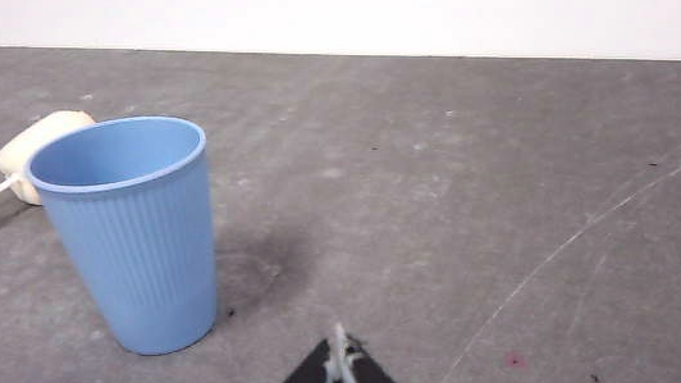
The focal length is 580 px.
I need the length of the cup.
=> 0.123 m
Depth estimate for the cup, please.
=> 0.246 m
